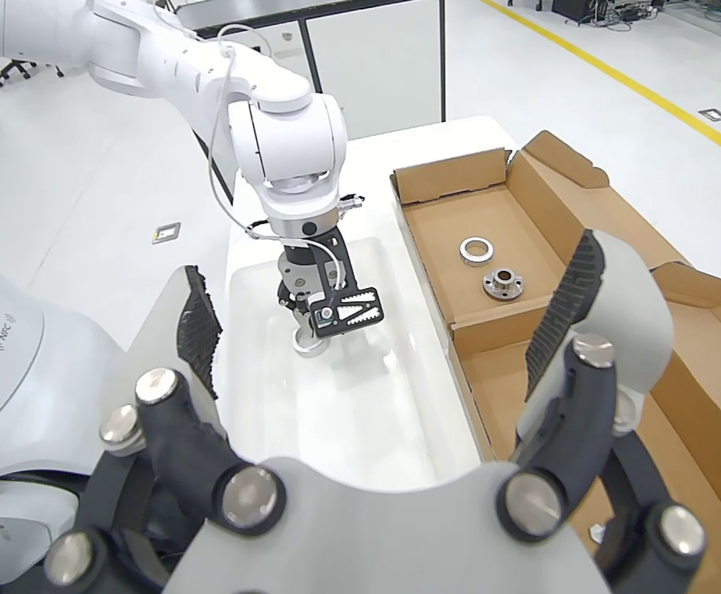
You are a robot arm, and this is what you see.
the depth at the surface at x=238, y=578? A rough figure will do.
Close to 2 in.
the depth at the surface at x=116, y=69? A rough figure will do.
Close to 14 in.
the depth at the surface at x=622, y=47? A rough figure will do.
Close to 91 in.
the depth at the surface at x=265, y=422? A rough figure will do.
Close to 18 in.
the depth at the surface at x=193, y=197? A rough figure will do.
Close to 77 in.
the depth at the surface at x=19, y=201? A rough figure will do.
Close to 90 in.
